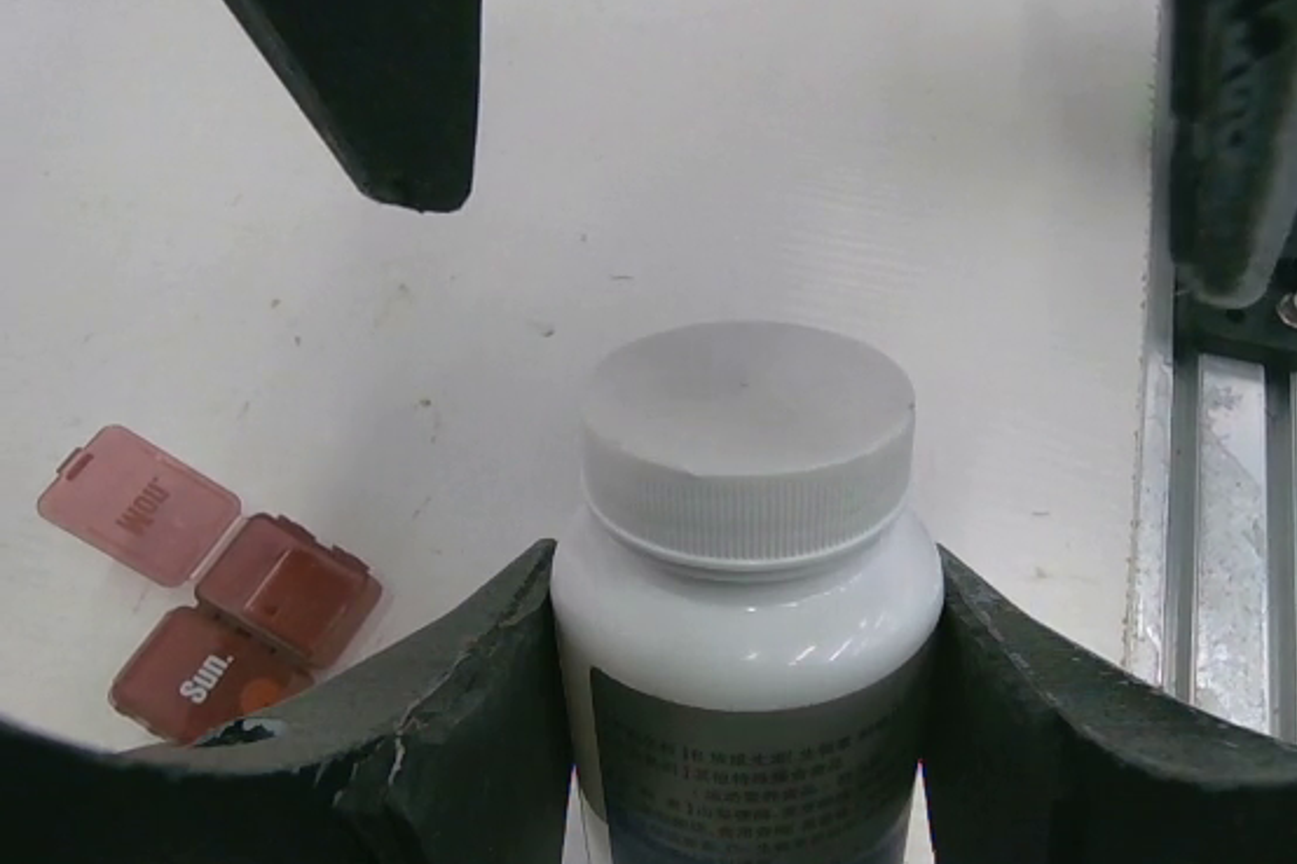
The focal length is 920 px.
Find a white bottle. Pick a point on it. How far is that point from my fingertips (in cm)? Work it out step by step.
Where the fingertips would meet: at (750, 565), depth: about 14.9 cm
White bottle: at (745, 574), depth: about 9.7 cm
Ahead = object depth - fingertip depth = 9.7 - 14.9 = -5.2 cm
Right of the fingertips: about -0.1 cm
Down from the fingertips: about -0.5 cm
Distance = sqrt(ahead^2 + right^2 + down^2) = sqrt((-5.2)^2 + (-0.1)^2 + (-0.5)^2) = 5.2 cm
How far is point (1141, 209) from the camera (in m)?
0.31
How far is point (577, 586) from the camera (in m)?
0.11
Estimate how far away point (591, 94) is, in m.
0.33
